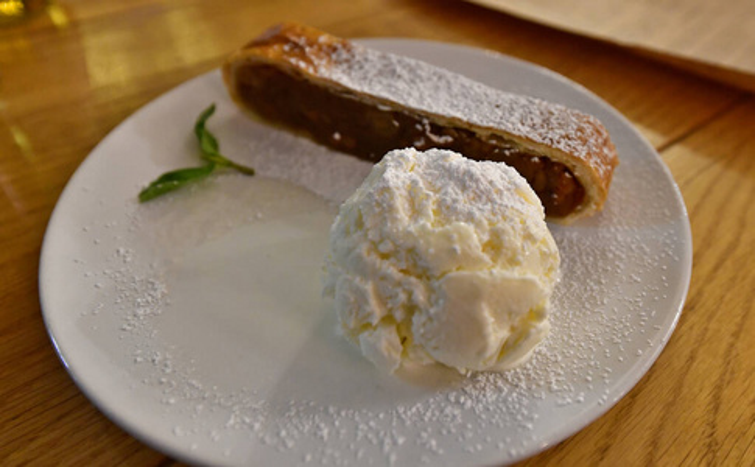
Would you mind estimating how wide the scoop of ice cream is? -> approx. 6.1 centimeters
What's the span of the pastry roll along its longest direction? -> approx. 14.2 centimeters
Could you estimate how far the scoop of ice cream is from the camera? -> approx. 20.0 centimeters
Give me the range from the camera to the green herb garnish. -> approx. 26.2 centimeters
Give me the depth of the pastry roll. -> approx. 26.2 centimeters
